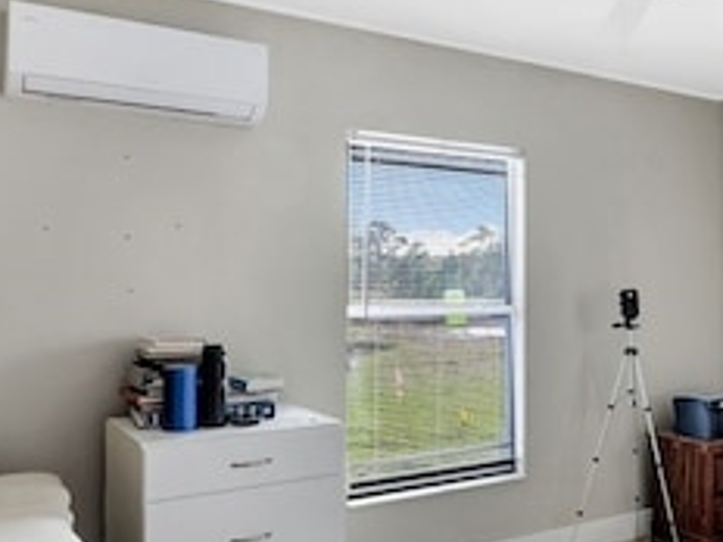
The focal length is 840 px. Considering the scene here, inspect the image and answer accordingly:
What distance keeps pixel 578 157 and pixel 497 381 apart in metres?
1.17

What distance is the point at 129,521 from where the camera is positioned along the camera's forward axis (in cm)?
280

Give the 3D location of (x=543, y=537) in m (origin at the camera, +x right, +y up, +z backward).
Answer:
(0.89, -1.27, -3.93)

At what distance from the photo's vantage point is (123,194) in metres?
3.20

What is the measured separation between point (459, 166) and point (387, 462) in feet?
4.44

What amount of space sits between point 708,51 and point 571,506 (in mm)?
2261

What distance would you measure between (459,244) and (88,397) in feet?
5.33

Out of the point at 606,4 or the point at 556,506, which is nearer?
the point at 606,4

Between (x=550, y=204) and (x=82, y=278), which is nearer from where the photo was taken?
(x=82, y=278)

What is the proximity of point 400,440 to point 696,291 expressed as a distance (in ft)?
6.19

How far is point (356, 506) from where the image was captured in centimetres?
355

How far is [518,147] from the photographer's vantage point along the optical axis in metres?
3.90

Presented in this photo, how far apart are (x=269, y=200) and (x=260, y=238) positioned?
151mm

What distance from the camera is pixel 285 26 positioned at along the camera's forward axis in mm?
3442

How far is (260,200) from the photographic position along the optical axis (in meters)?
3.40

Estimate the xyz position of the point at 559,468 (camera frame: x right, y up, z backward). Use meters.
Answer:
(0.98, -0.96, -3.98)

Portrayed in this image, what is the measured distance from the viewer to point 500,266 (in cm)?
393

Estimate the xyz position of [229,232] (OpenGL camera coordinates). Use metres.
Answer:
(-0.46, 0.15, -3.35)

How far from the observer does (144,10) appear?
3238mm

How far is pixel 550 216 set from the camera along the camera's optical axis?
156 inches

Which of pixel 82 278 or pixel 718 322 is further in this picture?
pixel 718 322
